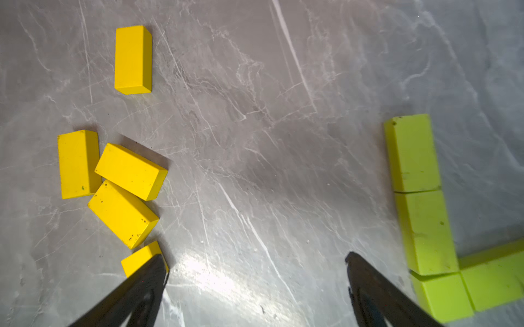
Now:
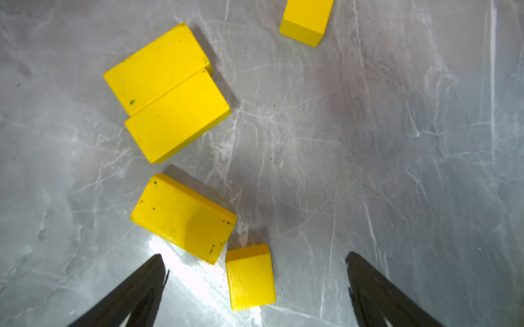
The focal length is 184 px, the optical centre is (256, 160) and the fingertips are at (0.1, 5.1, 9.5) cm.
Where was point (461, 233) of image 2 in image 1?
[307, 178]
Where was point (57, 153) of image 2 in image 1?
[18, 227]
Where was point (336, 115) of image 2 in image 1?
[180, 130]
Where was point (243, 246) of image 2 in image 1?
[141, 247]
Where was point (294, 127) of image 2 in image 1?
[153, 151]
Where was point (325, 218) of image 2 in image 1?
[194, 206]
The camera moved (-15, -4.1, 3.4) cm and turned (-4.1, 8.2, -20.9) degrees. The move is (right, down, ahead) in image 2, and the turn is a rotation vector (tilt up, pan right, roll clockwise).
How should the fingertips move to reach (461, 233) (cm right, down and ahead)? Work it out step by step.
In image 1: (307, 178)
Lens distortion: small
Without the rotation = (307, 178) rotated by (4.1, -8.2, 20.9) degrees = (273, 177)
Shift in x = 273 - 461 = -188 px
Pixels from centre = 273 - 256 = 17 px
Depth = (focal length * move right - pixels from centre * move ahead) / shift = (184 * (-15) - 17 * 3.4) / (-188) = (-2760 - 57.8) / (-188) = -2817.8 / (-188) = 15.0 cm
Right of the camera ≈ 16.8 cm
Down from the camera ≈ 5.7 cm
From the fingertips = (right, down, depth) - fingertips = (16.8, 5.7, 15.0) - (0.1, 5.1, 9.5) = (16.7, 0.6, 5.5) cm
If I closed now, would that point be between the fingertips? no
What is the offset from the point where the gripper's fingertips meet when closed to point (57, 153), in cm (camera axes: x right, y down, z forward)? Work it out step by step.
In image 1: (18, 227)
Lens distortion: small
Without the rotation = (18, 227) rotated by (4.1, -8.2, 20.9) degrees = (-76, 112)
Shift in x = -76 - 57 = -133 px
Pixels from centre = -76 - 256 = -332 px
Depth = (focal length * move right - pixels from centre * move ahead) / shift = (184 * (-15) - (-332) * 3.4) / (-133) = (-2760 - (-1128.8)) / (-133) = -1631.2 / (-133) = 12.3 cm
Right of the camera = (x - centre x) * depth / focal length = (57 - 256) * 12.3 / 184 = -13.3 cm
Down from the camera = (y - centre y) * depth / focal length = (153 - 160) * 12.3 / 184 = -0.5 cm
From the fingertips = (right, down, depth) - fingertips = (-13.3, -0.5, 12.3) - (0.1, 5.1, 9.5) = (-13.4, -5.6, 2.8) cm
If I closed now, would that point be between the fingertips? no
